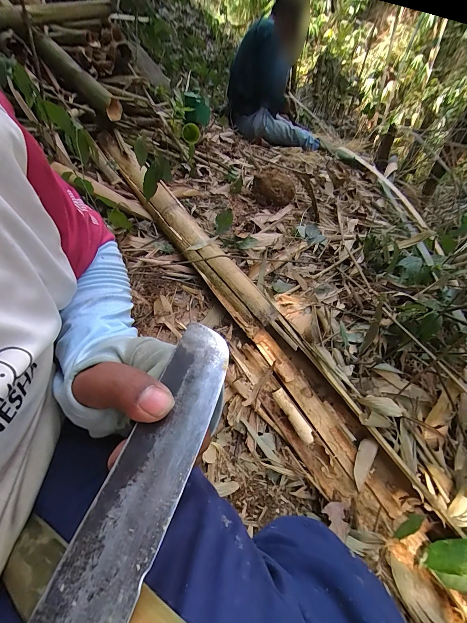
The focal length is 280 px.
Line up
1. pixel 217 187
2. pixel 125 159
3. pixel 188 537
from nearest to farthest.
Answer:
pixel 188 537 → pixel 125 159 → pixel 217 187

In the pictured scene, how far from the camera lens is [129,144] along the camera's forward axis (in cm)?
108.8

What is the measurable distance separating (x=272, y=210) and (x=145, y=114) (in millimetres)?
671

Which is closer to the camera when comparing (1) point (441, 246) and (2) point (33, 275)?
(2) point (33, 275)

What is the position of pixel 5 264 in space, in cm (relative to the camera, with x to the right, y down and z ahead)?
(-12.4, -2.6, 15.4)

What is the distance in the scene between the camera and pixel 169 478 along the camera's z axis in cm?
13.0

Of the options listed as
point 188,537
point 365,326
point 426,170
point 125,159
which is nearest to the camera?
point 188,537

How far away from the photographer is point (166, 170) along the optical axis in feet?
2.345

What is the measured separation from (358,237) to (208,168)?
2.084 feet

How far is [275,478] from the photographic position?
0.516 meters

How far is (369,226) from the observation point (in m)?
1.059

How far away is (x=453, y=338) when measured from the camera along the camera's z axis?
0.697 m

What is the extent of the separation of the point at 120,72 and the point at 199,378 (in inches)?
61.34

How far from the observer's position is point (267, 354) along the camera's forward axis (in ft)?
2.048

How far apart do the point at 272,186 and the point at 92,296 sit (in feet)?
2.936

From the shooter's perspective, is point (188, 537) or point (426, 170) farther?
point (426, 170)

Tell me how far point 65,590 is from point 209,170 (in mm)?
1212

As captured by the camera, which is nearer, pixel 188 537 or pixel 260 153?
pixel 188 537

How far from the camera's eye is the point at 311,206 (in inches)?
41.62

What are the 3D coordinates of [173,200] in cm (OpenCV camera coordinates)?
(-18.6, -34.5, 87.6)

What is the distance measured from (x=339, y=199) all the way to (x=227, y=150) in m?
0.615

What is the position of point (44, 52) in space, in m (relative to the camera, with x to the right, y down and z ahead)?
(-0.684, -0.941, 1.028)

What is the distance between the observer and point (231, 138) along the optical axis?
5.238ft
